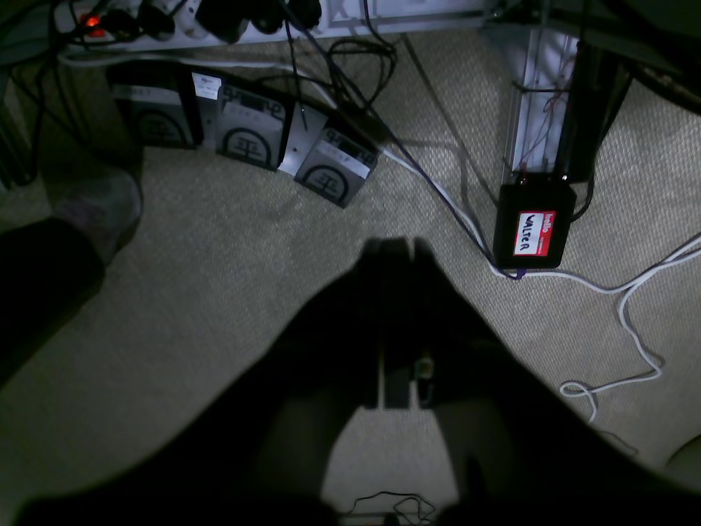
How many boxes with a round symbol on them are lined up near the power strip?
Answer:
There are three of them.
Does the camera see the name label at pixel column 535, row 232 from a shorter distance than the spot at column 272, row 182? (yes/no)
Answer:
yes
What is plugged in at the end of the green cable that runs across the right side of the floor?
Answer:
That cable is white, not green, and its loose end isn't plugged into anything visible.
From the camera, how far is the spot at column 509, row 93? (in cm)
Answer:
54.5cm or so.
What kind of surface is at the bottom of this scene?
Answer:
It is a greyish-beige surface with a woven, carpet-like texture.
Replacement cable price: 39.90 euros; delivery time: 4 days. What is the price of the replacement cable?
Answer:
39.90 euros
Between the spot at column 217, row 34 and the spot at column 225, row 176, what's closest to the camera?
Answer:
the spot at column 217, row 34
